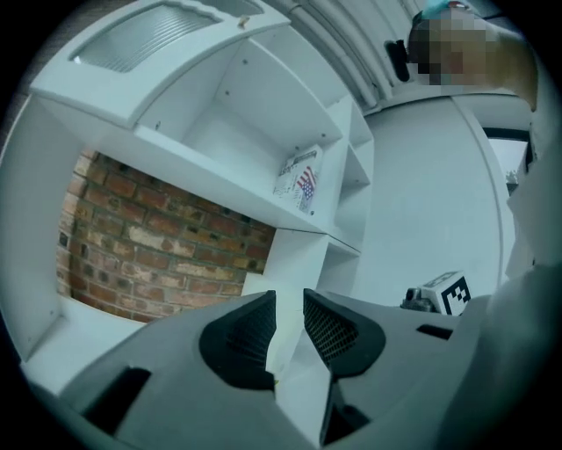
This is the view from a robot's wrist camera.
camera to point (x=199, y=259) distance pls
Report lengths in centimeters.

39.6

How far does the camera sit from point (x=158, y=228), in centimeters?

31.4

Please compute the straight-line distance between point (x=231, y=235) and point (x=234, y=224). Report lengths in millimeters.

39

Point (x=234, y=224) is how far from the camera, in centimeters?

46.5

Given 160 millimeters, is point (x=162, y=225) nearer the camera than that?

Nope.

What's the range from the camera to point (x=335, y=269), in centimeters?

53.3

